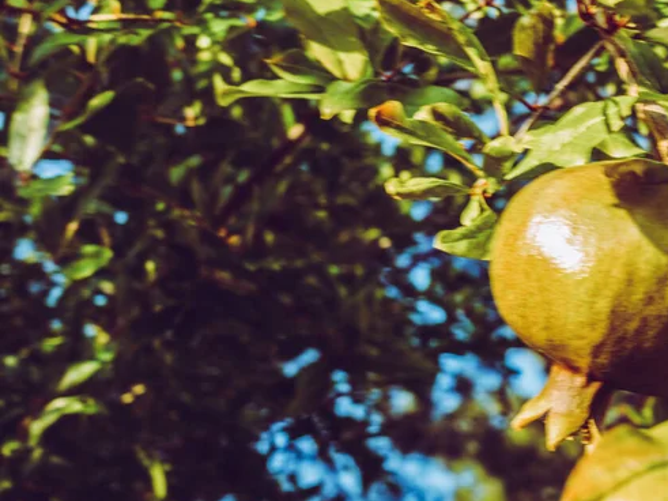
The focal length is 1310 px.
### Estimate the true distance between the yellowing leaf at column 418, row 26 and the green leaf at column 378, row 95. Measure in cm. Answer in JSON.
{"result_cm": 5.7}

### Distance of the green leaf at column 378, row 95 from the lens? Measure in cm. Answer in JSON.
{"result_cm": 49.8}

